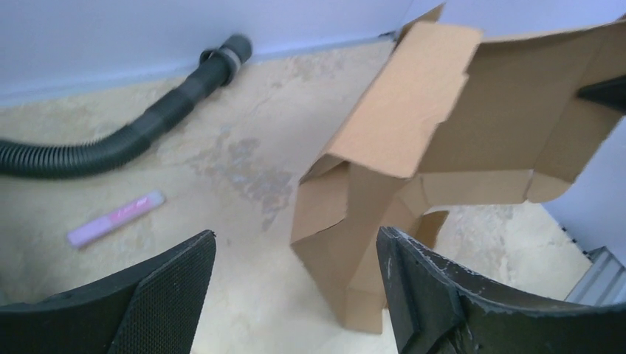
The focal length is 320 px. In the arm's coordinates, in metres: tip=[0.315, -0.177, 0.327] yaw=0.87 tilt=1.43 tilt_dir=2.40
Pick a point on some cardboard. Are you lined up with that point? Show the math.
Cardboard: pixel (470, 129)
Going straight down, the gripper lands at: (239, 331)
Offset right in the image ≈ 0.281 m
Offset up in the image ≈ 0.255 m
Image right, in the arm's axes = (cos(yaw), sin(yaw)) = (cos(0.87), sin(0.87)) = (0.645, 0.764)
Image up, in the arm's axes = (-sin(yaw), cos(yaw)) = (-0.764, 0.645)
Move = offset right × image right + offset up × image up = 0.281 × (0.645, 0.764) + 0.255 × (-0.764, 0.645) = (-0.014, 0.379) m
New position = tip + move = (0.315, -0.177) + (-0.014, 0.379) = (0.301, 0.202) m
Length of the move = √((-0.014)² + 0.379²) = 0.379 m
Lined up (within 0.02 m)? 0.379 ≥ 0.02, so no
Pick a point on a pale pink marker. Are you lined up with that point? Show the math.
Pale pink marker: pixel (107, 223)
Going straight down, the gripper lands at: (239, 331)
Offset right in the image ≈ -0.188 m
Offset up in the image ≈ 0.119 m
Image right, in the arm's axes = (cos(yaw), sin(yaw)) = (cos(0.87), sin(0.87)) = (0.645, 0.764)
Image up, in the arm's axes = (-sin(yaw), cos(yaw)) = (-0.764, 0.645)
Move = offset right × image right + offset up × image up = -0.188 × (0.645, 0.764) + 0.119 × (-0.764, 0.645) = (-0.212, -0.067) m
New position = tip + move = (0.315, -0.177) + (-0.212, -0.067) = (0.103, -0.244) m
Length of the move = √((-0.212)² + (-0.067)²) = 0.222 m
Lined up (within 0.02 m)? 0.222 ≥ 0.02, so no
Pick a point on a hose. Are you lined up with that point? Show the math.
Hose: pixel (29, 160)
Going straight down, the gripper lands at: (239, 331)
Offset right in the image ≈ -0.291 m
Offset up in the image ≈ 0.179 m
Image right, in the arm's axes = (cos(yaw), sin(yaw)) = (cos(0.87), sin(0.87)) = (0.645, 0.764)
Image up, in the arm's axes = (-sin(yaw), cos(yaw)) = (-0.764, 0.645)
Move = offset right × image right + offset up × image up = -0.291 × (0.645, 0.764) + 0.179 × (-0.764, 0.645) = (-0.324, -0.107) m
New position = tip + move = (0.315, -0.177) + (-0.324, -0.107) = (-0.009, -0.284) m
Length of the move = √((-0.324)² + (-0.107)²) = 0.341 m
Lined up (within 0.02 m)? 0.341 ≥ 0.02, so no
